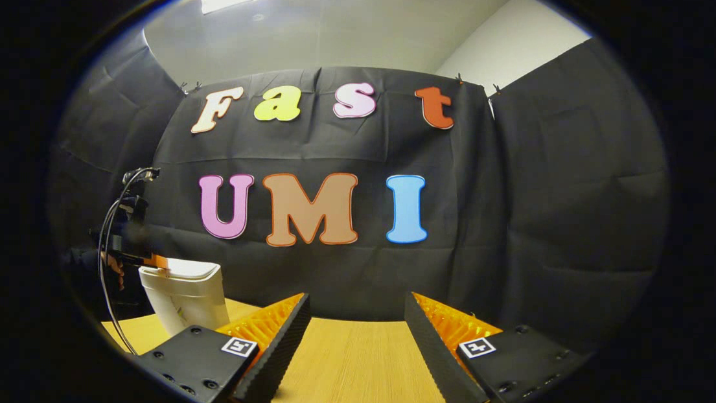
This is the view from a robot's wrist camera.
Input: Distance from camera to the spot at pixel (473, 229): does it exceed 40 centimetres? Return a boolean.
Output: true
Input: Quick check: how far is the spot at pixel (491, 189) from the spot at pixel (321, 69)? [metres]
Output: approx. 1.144 metres
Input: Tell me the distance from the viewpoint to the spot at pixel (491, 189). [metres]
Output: approx. 0.807 metres
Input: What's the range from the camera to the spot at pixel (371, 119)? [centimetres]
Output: approx. 88.7 centimetres
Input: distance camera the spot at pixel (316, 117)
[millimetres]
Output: approx. 902 millimetres
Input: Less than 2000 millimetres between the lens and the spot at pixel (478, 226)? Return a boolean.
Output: true
